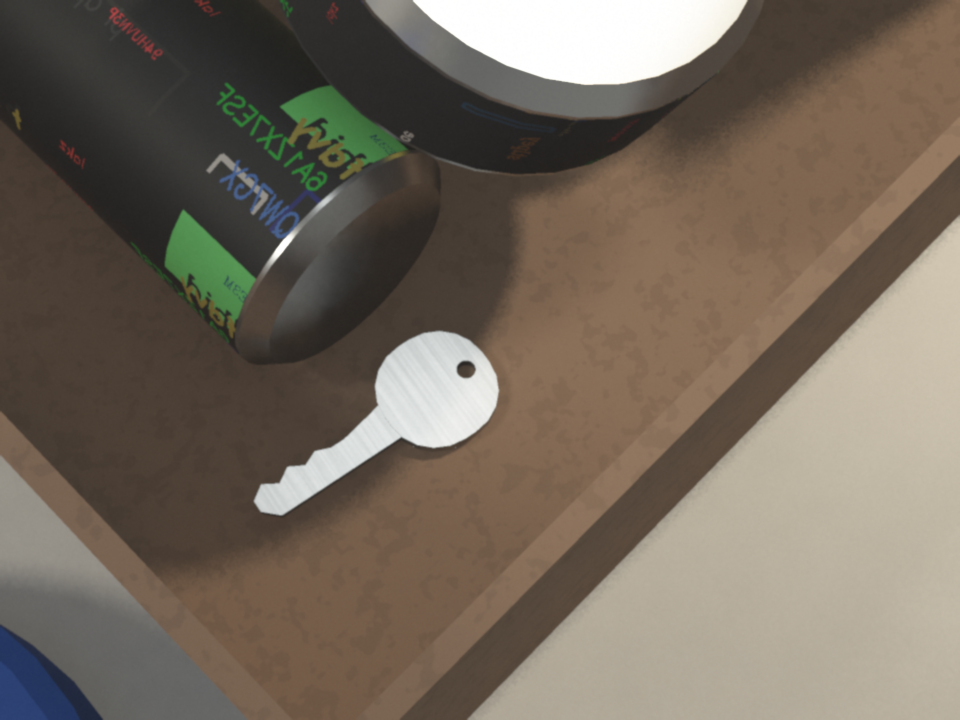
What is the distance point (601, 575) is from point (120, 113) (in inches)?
4.91

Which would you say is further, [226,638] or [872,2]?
[872,2]

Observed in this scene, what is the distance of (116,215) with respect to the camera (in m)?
0.285

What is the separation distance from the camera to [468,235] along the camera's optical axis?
1.054 feet

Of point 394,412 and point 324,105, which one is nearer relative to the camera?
point 324,105

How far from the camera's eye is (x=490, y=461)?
30.4 cm

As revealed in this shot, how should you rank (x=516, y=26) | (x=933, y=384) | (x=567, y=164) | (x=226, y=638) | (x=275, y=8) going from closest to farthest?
(x=516, y=26), (x=567, y=164), (x=226, y=638), (x=933, y=384), (x=275, y=8)

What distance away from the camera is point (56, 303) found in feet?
1.034

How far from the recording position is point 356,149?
0.271 meters

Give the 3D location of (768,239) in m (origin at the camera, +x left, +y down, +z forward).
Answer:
(-0.061, -0.026, 0.321)

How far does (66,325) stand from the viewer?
31.3 cm

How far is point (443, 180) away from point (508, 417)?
5.6 cm

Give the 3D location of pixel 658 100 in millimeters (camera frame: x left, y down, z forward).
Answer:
(-29, -42, 246)

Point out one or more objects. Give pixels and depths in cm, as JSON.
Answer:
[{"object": "key", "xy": [402, 412], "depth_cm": 30.4}]

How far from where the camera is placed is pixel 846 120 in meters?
0.331

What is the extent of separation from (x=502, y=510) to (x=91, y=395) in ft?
0.286

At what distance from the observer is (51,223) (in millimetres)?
322

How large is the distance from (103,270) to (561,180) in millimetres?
99
